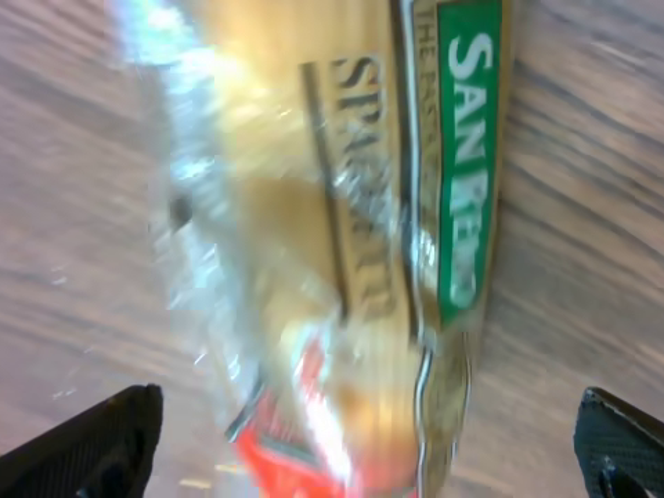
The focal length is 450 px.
Prompt: the camera and pixel (x=537, y=170) more than 250 mm apart?
1) Yes 2) No
Response: 2

Prompt: Along the viewing direction, how far away is pixel (x=552, y=417)?
1) 81 mm 2) 163 mm
Response: 2

Prompt: depth of pixel (x=529, y=187)
1) 120 mm 2) 77 mm
Response: 1

Prompt: Could you estimate how far pixel (x=60, y=213) is from the camera?
1) 42 mm 2) 86 mm 3) 178 mm 4) 366 mm
Response: 3

